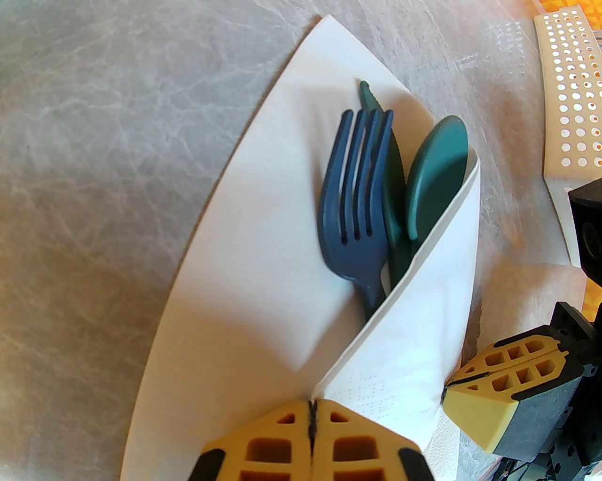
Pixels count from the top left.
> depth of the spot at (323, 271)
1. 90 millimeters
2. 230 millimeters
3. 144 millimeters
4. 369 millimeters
1
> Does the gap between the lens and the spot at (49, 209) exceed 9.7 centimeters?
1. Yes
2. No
2
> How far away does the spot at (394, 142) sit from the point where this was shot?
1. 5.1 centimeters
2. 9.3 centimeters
2
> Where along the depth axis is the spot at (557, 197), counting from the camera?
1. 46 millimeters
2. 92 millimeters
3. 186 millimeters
3
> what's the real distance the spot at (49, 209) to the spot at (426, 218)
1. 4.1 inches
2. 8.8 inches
1
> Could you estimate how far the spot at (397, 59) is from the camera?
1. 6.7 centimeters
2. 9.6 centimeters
2
